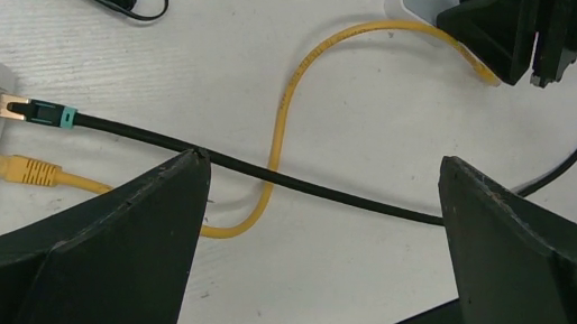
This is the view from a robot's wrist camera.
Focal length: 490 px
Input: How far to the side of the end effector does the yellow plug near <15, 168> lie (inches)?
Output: Lining my fingers up with the yellow plug near <15, 168> takes a sideways move of 6.4 in to the left.
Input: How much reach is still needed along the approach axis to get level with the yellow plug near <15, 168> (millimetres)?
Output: Counting only the direction the gripper points, the yellow plug near <15, 168> is ahead of the jaw tips by 49 mm.
